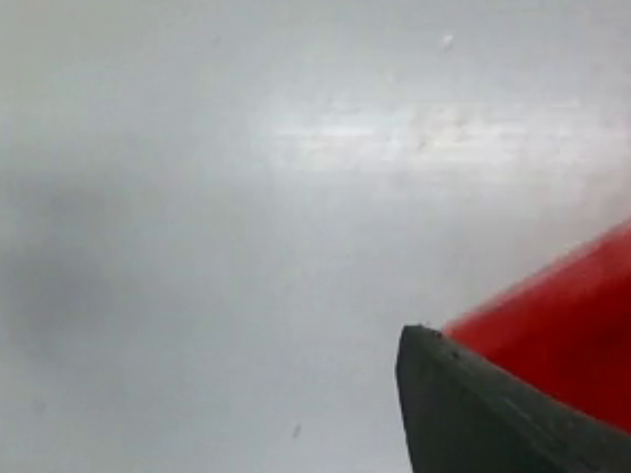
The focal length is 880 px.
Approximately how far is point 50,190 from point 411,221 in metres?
0.21

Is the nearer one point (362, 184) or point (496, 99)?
point (496, 99)

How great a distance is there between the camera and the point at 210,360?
41.4cm

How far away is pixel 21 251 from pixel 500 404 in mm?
410

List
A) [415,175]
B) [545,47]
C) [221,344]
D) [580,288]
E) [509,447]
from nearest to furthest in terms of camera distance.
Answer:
[509,447], [580,288], [545,47], [415,175], [221,344]

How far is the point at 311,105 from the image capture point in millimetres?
383

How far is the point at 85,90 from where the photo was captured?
1.459 feet

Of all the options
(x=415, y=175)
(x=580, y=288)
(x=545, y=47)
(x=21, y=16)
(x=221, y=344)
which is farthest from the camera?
(x=21, y=16)

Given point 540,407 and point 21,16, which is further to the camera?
point 21,16

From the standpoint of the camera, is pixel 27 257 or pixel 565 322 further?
pixel 27 257

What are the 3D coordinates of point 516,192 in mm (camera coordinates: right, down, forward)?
(74, -16, 344)

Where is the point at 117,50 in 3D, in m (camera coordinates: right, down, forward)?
(-0.101, -0.094, 0.434)

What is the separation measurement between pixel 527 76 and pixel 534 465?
26.3cm

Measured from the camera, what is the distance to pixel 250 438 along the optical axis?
406mm

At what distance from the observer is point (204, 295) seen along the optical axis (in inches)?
16.34

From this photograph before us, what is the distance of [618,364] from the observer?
0.991 ft

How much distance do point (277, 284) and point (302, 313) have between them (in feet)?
0.06

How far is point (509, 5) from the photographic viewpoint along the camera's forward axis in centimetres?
34.3

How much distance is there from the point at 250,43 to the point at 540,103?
0.431 feet

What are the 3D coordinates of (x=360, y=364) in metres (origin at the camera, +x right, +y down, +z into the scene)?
(0.018, 0.054, 0.378)

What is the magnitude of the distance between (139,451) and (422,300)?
174 millimetres

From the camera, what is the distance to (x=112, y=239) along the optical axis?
440 millimetres

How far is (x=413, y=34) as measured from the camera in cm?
36.0
